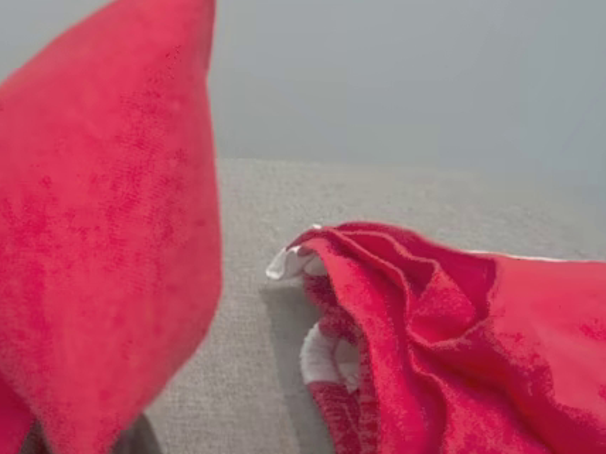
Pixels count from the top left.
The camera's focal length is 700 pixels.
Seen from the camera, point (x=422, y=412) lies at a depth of 7.2 in.
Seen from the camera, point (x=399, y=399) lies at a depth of 7.2 in.
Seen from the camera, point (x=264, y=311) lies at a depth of 11.0 in.
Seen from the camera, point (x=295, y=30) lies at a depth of 26.3 in.
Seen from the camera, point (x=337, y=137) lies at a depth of 28.9 in.
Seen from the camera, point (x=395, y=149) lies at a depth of 29.5 in.
